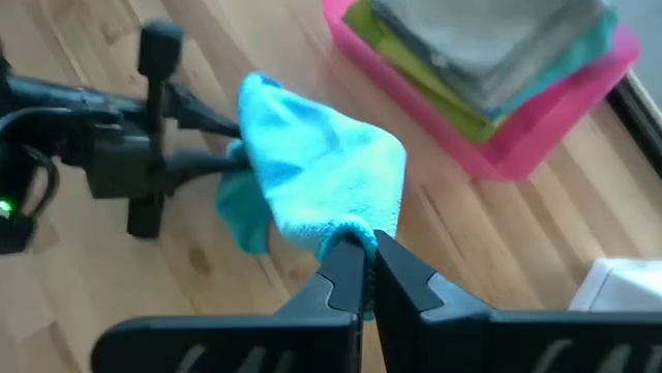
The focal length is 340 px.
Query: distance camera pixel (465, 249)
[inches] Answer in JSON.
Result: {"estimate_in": 14.0}
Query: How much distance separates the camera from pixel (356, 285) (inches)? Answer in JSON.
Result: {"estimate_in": 2.7}
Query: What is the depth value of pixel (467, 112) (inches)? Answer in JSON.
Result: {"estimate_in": 12.8}
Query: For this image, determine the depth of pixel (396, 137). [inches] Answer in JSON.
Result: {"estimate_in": 14.5}
